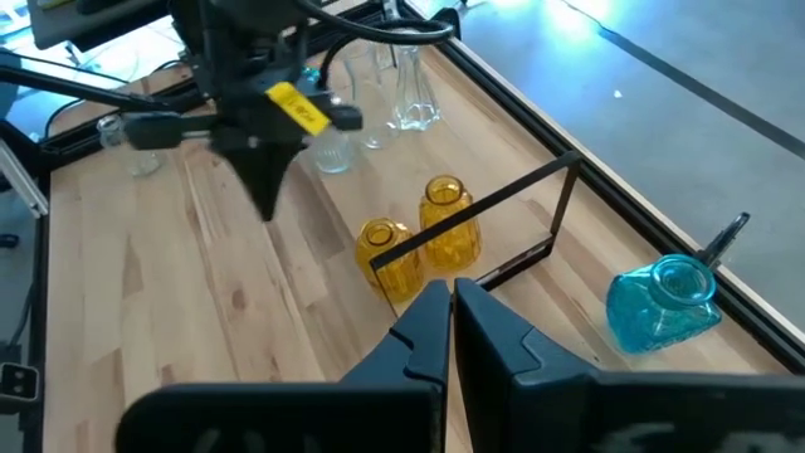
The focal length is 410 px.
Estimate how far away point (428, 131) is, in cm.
58.4
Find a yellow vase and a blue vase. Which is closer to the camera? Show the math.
Yellow vase: pixel (400, 276), depth: about 40.2 cm
Blue vase: pixel (660, 307), depth: about 33.8 cm
Compare the depths: 33.8 < 40.2
Closer: blue vase
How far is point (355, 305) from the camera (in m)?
0.50
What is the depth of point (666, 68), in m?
1.87
